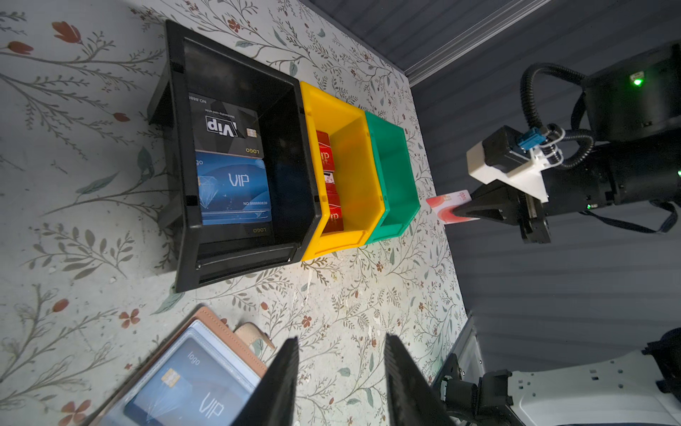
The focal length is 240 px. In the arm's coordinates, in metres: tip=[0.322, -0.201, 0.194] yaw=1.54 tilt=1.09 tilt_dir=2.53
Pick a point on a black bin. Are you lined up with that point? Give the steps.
Black bin: at (209, 70)
Going straight down, the gripper lands at: (196, 329)
Offset right in the picture ≈ -0.046 m (measured in the arm's xy plane; from this camera angle, the point appears right of the landing spot)
Offset up in the picture ≈ 0.195 m
Picture right, in the arm's axes = (cos(yaw), sin(yaw)) = (cos(1.54), sin(1.54)) = (0.031, 1.000)
Picture up, in the arm's axes = (-sin(yaw), cos(yaw)) = (-1.000, 0.031)
Move = offset right × picture right + offset up × picture up = -0.046 × (0.031, 1.000) + 0.195 × (-1.000, 0.031) = (-0.196, -0.040) m
Target = tip + move = (0.322, -0.201) + (-0.196, -0.040) = (0.126, -0.241) m
Length of the move = √((-0.196)² + (-0.040)²) = 0.200 m
Lined up (within 0.02 m)? 0.200 ≥ 0.02, so no
